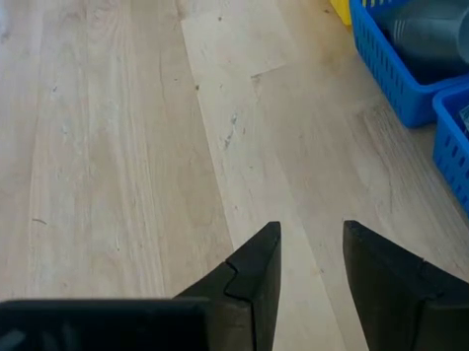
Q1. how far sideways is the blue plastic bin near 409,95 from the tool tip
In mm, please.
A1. right by 65 mm

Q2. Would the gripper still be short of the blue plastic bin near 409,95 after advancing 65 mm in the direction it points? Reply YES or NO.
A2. YES

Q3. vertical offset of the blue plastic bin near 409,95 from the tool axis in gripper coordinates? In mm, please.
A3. up by 37 mm

